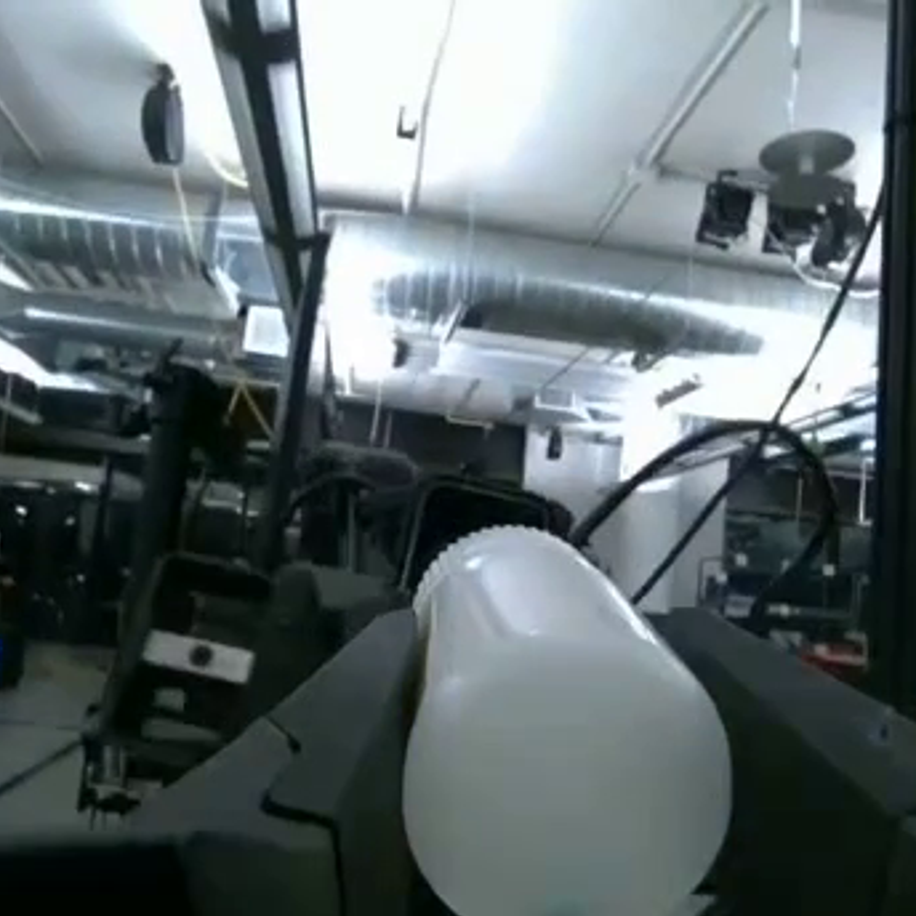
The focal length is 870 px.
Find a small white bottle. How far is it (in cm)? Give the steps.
Pixel: (571, 770)
Endpoints: (413, 732), (729, 752)
Size in pixels = sqrt((729 - 413)**2 + (752 - 732)**2) = 317 px
True size ~ 3.0 cm
Distance from the camera = focal length * true size / size in pixels = 870 * 3.0 / 317 = 8.2 cm
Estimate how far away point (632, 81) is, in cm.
312.4
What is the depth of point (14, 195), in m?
4.025
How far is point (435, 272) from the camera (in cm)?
420.9
